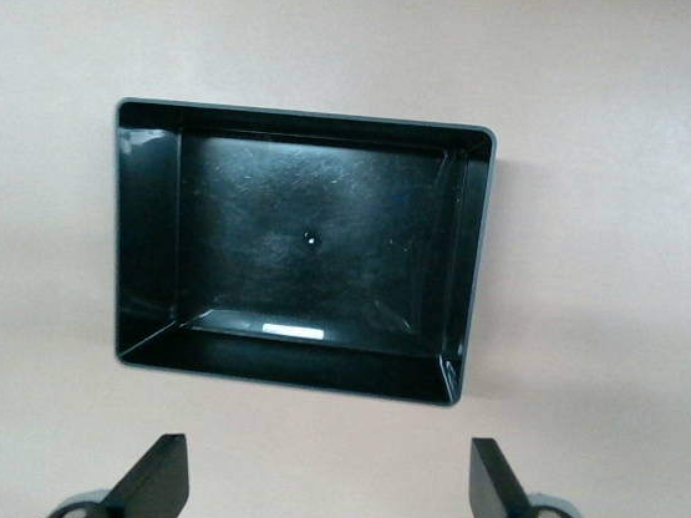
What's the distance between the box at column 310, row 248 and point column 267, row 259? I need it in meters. About 0.049 metres.
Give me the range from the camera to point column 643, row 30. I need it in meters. About 0.447 metres.
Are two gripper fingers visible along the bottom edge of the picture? Yes, one finger shows at the lower left and another at the lower right.
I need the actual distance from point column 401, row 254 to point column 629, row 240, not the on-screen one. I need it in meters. About 0.231 metres.
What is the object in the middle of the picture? An empty black plastic tray
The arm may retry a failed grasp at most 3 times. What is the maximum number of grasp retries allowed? 3 retries
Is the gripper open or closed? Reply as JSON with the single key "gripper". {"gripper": "open"}
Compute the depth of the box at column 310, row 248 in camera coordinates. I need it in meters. About 0.516 metres.
